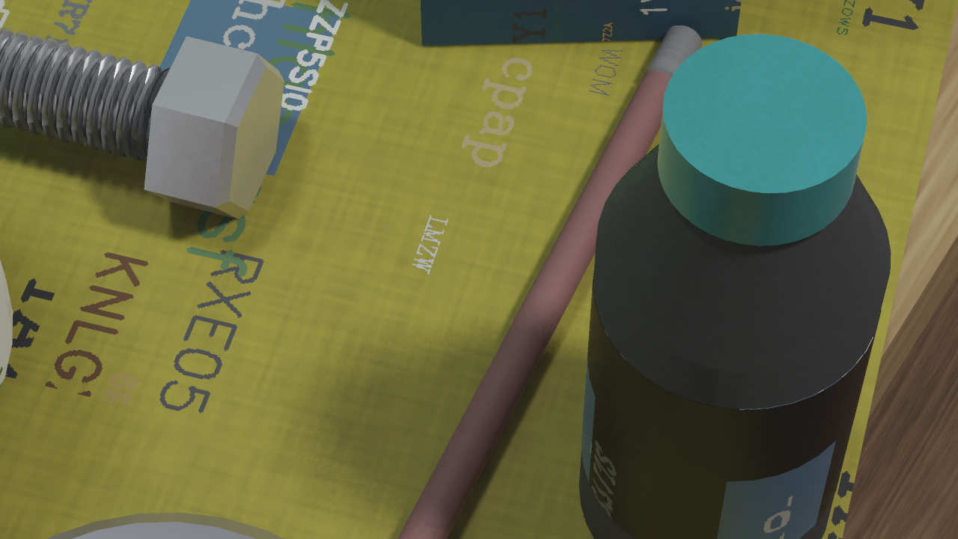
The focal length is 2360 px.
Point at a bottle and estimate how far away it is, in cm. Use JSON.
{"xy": [733, 303], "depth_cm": 35.6}
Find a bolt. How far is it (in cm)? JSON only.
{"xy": [153, 113], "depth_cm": 45.2}
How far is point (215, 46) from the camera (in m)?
0.460
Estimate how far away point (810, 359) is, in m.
0.363
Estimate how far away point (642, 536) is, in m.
0.414
